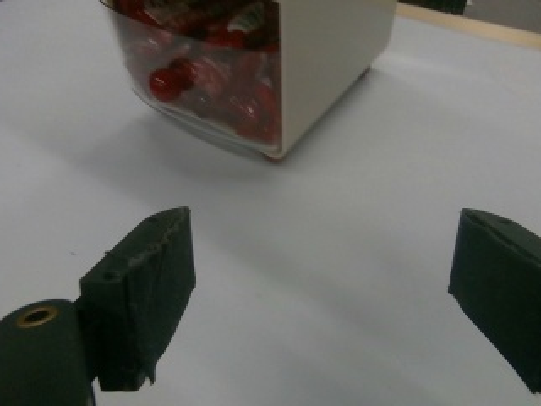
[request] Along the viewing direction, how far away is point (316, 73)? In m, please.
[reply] Close to 0.201 metres.
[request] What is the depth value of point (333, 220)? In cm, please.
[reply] Approximately 20.4 centimetres.
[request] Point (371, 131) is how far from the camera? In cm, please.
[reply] Estimated at 25.1 centimetres.
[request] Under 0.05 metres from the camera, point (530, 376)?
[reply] no
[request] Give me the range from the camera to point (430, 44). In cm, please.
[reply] Estimated at 33.0 centimetres.
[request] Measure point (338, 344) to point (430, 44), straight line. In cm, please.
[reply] approx 29.3 centimetres
